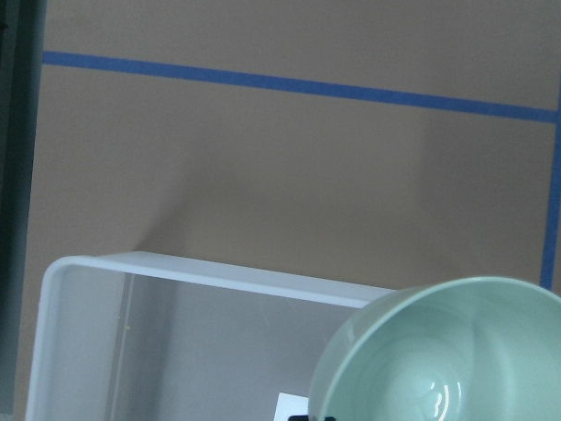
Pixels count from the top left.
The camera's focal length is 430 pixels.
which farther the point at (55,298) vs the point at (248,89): the point at (248,89)
